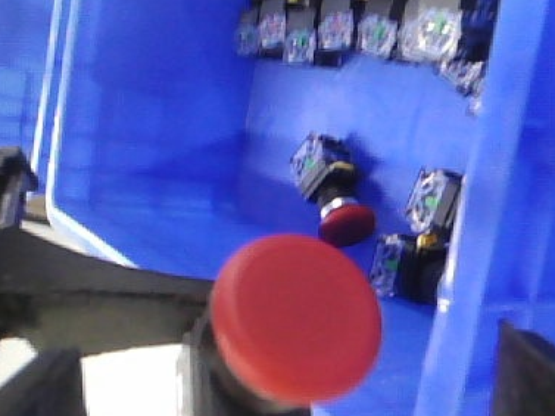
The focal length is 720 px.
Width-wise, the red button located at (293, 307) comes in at 3.7 centimetres.
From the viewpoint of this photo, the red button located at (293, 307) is 16.0 centimetres away.
